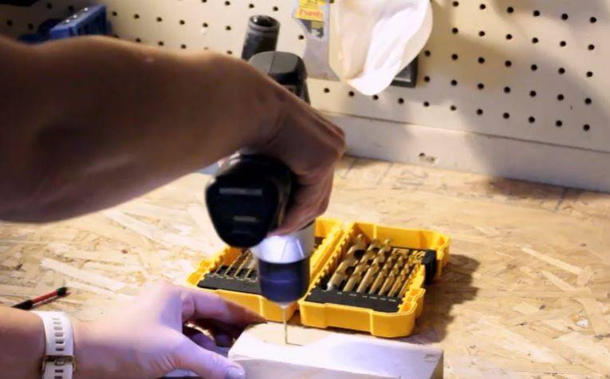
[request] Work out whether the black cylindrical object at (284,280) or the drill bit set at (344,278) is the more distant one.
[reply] the drill bit set
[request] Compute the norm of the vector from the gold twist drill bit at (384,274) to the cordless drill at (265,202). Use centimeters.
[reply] 40.2 centimeters
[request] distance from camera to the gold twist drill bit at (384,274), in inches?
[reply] 55.7 inches
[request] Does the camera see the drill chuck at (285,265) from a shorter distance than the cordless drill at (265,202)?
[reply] no
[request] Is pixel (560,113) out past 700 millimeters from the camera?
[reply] yes
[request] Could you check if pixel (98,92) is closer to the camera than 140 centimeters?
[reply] yes
